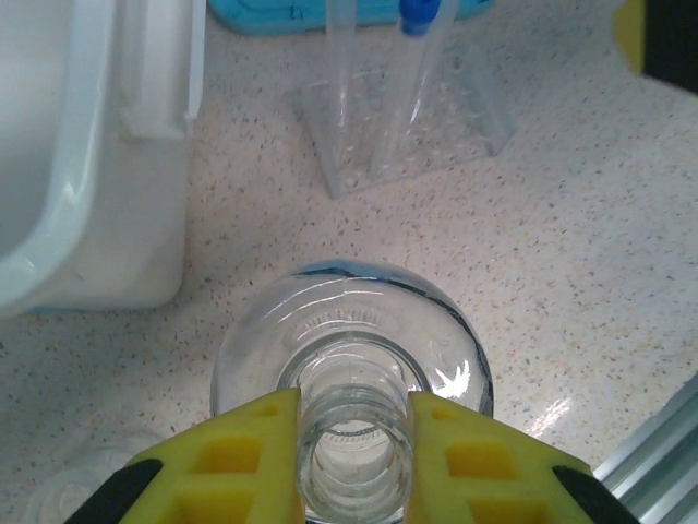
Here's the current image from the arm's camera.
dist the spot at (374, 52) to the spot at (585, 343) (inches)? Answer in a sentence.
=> The distance of the spot at (374, 52) from the spot at (585, 343) is about 10.7 inches.
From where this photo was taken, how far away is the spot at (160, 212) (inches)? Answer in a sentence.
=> The range from the camera to the spot at (160, 212) is 8.7 inches.
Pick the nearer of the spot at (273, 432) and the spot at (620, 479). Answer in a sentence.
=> In the comparison between the spot at (273, 432) and the spot at (620, 479), the closer to the camera is the spot at (273, 432).
